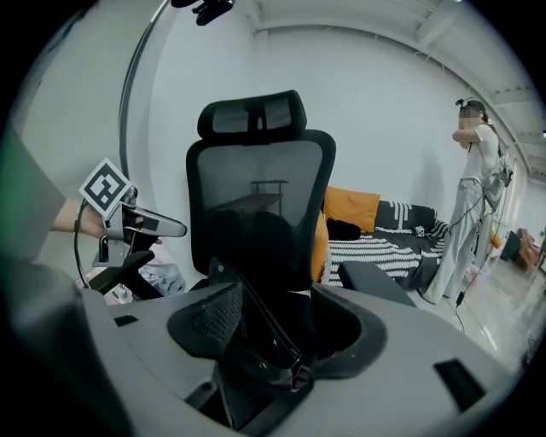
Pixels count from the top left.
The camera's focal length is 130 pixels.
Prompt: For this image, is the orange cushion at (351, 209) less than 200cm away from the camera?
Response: yes

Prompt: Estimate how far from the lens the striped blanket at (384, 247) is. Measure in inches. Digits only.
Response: 31.8

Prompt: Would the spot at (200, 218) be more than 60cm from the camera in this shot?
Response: no

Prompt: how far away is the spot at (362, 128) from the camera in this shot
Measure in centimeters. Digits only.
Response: 101.2

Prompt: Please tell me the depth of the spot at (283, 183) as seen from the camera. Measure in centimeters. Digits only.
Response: 39.4

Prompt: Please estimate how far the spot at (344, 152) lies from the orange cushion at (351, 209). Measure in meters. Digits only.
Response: 0.592

